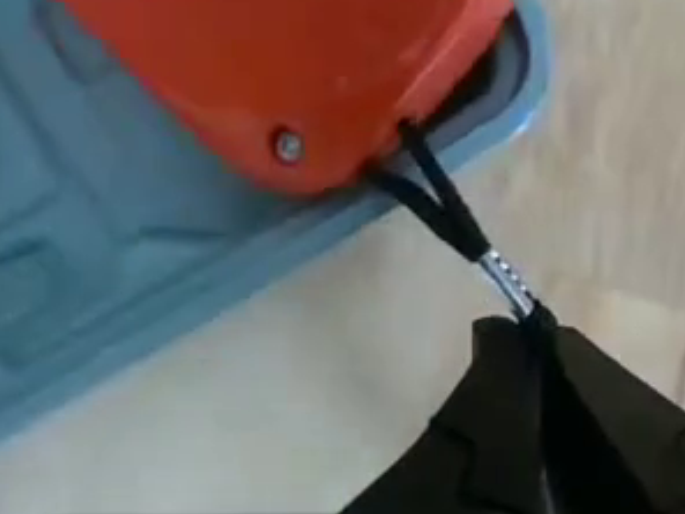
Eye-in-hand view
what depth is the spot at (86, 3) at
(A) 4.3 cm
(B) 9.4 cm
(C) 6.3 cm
B
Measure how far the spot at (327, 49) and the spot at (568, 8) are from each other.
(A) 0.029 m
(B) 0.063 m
B
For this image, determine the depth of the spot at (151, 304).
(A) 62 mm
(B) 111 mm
B
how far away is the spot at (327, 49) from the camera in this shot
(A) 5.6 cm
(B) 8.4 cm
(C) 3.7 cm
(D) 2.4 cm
B
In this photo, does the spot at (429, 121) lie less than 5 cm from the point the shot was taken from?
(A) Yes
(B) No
B
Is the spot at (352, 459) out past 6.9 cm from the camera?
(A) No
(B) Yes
B
